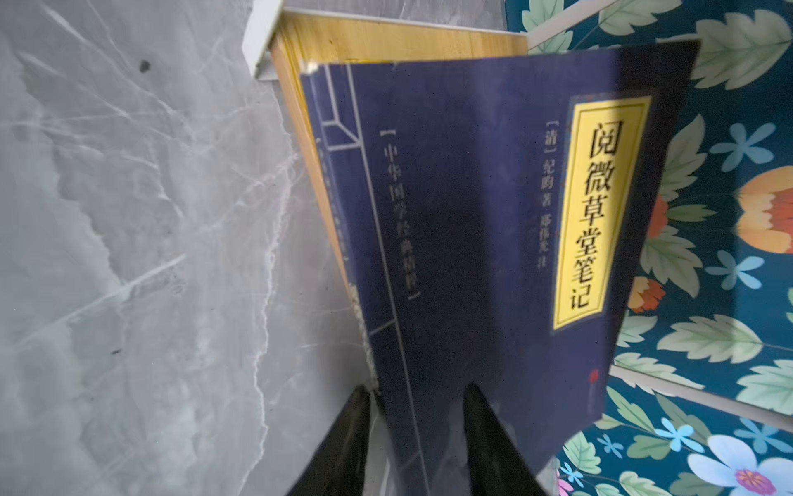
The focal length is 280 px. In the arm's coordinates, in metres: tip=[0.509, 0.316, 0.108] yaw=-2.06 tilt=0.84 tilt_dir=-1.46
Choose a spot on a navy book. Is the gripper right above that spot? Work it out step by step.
Navy book: pixel (473, 214)
Where the gripper would land: (411, 398)
Error right in the picture ≈ 0.016 m
Error up in the picture ≈ 0.059 m
Picture right, in the arm's axes = (cos(yaw), sin(yaw)) = (cos(-2.06), sin(-2.06)) = (-0.470, -0.883)
Picture up, in the arm's axes = (-sin(yaw), cos(yaw)) = (0.883, -0.470)
Move = error right × picture right + error up × picture up = 0.016 × (-0.470, -0.883) + 0.059 × (0.883, -0.470) = (0.045, -0.042) m
Goal = tip + move = (0.509, 0.316) + (0.045, -0.042) = (0.554, 0.274) m
Length of the move = √(0.045² + (-0.042)²) = 0.062 m
Lined up (within 0.02 m)? 0.062 ≥ 0.02, so no
